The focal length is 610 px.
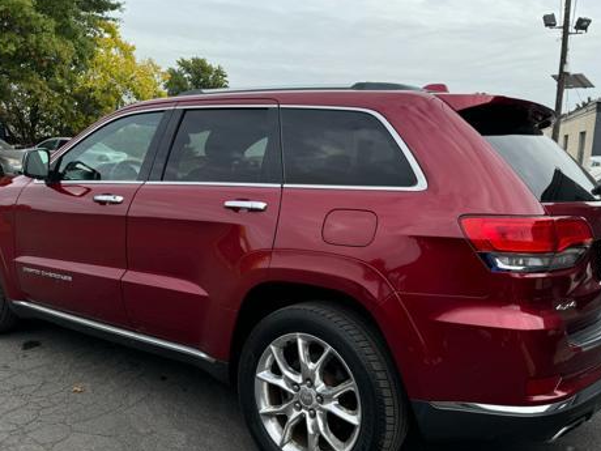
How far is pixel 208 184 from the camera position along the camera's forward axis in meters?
3.15

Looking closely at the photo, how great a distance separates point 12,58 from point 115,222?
18.9m

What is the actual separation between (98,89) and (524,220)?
32.4 m

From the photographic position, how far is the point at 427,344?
2443 mm

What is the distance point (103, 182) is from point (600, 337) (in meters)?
2.74

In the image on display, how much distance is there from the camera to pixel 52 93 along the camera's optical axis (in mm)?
22517

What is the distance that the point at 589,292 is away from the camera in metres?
2.60

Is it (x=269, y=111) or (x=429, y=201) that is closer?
(x=429, y=201)

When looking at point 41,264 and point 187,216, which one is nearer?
point 187,216

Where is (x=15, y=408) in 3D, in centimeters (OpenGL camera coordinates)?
(-159, -102, -340)

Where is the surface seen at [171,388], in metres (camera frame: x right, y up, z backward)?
(-0.79, -1.00, -3.78)

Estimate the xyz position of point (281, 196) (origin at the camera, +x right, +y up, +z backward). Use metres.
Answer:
(-0.09, 0.13, -2.85)

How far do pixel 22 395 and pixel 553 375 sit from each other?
286cm

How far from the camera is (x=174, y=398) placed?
144 inches

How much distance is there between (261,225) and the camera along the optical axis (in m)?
2.85

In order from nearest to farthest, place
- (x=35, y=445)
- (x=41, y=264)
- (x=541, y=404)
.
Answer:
1. (x=541, y=404)
2. (x=35, y=445)
3. (x=41, y=264)

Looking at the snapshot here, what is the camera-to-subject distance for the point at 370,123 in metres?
2.76

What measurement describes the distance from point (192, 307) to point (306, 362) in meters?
0.69

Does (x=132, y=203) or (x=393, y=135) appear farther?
(x=132, y=203)

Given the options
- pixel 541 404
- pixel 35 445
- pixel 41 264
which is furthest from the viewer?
pixel 41 264

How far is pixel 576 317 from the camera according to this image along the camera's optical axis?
2.51 m

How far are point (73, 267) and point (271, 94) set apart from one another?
64.2 inches

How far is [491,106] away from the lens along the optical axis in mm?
2861
